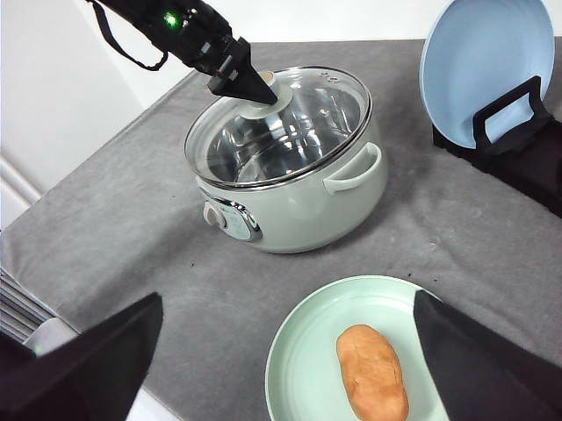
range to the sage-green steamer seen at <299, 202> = 43.5 cm
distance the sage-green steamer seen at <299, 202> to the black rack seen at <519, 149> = 30.0 cm
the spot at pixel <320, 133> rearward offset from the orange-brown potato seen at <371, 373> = 23.9 cm
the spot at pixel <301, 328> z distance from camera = 43.2 cm
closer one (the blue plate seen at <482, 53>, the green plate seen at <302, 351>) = The green plate
